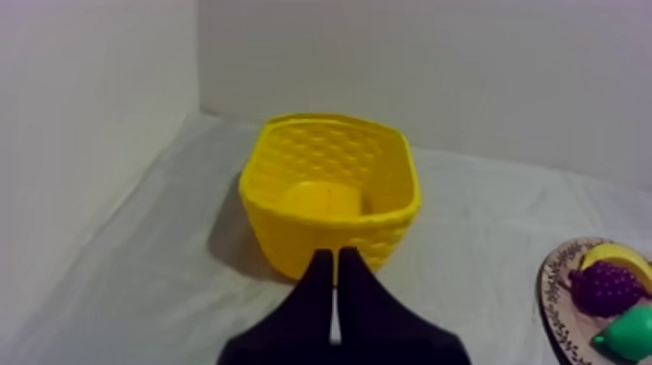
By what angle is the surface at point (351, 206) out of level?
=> 0 degrees
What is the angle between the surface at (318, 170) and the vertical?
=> 11 degrees
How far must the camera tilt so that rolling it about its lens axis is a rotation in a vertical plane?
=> 35 degrees
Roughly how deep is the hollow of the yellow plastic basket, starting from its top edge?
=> 113 millimeters
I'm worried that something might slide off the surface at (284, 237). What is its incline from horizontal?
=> 82 degrees
